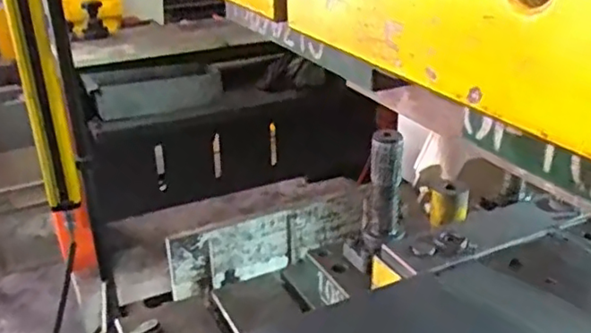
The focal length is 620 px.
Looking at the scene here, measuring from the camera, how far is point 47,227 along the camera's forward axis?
5.967 feet

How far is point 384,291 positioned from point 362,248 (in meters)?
0.159

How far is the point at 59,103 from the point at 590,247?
838 mm

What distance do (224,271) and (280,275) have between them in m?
0.122

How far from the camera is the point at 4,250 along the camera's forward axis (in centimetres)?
176.1

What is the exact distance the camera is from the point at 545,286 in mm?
667

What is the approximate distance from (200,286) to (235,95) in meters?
0.410

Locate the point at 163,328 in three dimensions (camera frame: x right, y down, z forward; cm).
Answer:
(-23.3, 28.6, 109.4)

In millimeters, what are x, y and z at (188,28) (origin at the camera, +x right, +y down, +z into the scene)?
(-243, -314, 1408)

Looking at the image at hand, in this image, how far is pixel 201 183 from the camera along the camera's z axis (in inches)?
56.93

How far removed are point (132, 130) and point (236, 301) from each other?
40.1 centimetres

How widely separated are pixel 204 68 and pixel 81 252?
17.05 inches

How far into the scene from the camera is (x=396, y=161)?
781mm

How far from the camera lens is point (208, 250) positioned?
121.1cm

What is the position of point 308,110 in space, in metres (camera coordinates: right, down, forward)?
(0.030, -0.131, 1.455)

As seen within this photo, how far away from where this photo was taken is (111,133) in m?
1.166

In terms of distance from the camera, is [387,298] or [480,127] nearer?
[480,127]

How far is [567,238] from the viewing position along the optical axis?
0.741 m

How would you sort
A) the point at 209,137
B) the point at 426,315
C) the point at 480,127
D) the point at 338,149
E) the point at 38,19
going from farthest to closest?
the point at 338,149, the point at 209,137, the point at 38,19, the point at 426,315, the point at 480,127

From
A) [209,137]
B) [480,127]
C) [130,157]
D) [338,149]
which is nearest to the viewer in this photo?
[480,127]

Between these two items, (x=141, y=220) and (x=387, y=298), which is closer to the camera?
(x=387, y=298)

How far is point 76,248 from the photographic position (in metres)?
1.142

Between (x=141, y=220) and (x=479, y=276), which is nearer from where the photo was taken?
(x=479, y=276)
